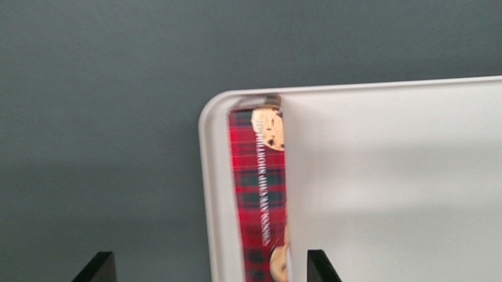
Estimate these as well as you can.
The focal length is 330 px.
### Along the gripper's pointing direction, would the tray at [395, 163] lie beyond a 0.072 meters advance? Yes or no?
yes

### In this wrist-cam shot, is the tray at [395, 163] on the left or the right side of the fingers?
To grasp the tray at [395, 163], the jaws have to slide right.

